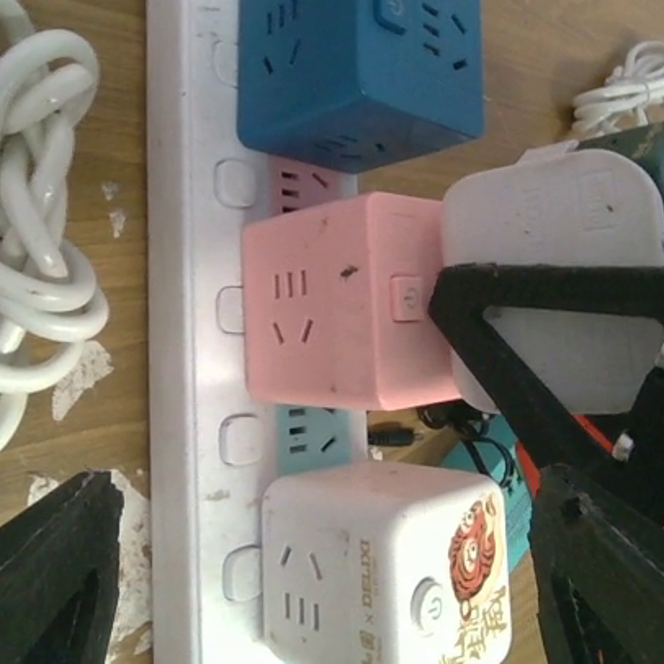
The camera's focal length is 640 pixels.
In gripper-forward terms, how far away is the white plug at (385, 553) from the tips in mm?
48 mm
Determine the lateral and vertical displacement of the end effector required to align it with the white plug at (385, 553) in the gripper frame. Give it in mm.
Right by 16 mm; down by 64 mm
Can you tell me how I should move the hand, sideways, vertically and forward or back, to get to the blue block at (360, 30) in mm?
Right by 10 mm; up by 58 mm; forward by 116 mm
How far should I advance the hand so its fingertips are level with the pink block at (339, 272) in mm?
88 mm
